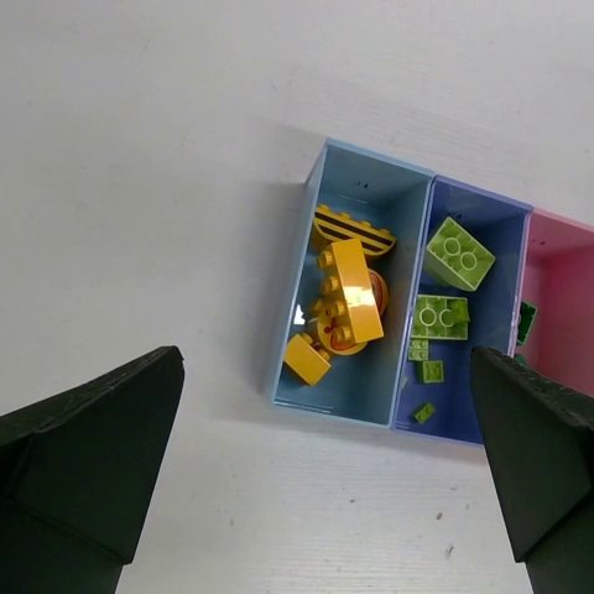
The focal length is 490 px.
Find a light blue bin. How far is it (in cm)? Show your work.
Position in the image: (383, 191)
Endpoints: (326, 414), (375, 154)
Size in pixels = √((375 − 326)² + (414 − 154)²) = 265 px
Actual size ≈ 18.2 cm
Depth = focal length × actual size / size in pixels = 490 × 18.2 / 265 = 33.7 cm
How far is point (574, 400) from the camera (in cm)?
9.6
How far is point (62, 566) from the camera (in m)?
0.088
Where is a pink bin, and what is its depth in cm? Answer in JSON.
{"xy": [567, 254], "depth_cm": 39.0}
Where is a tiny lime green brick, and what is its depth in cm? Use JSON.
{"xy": [421, 415], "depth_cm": 35.6}
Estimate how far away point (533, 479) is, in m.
0.101
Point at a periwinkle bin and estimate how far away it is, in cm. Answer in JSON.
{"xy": [493, 217], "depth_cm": 35.2}
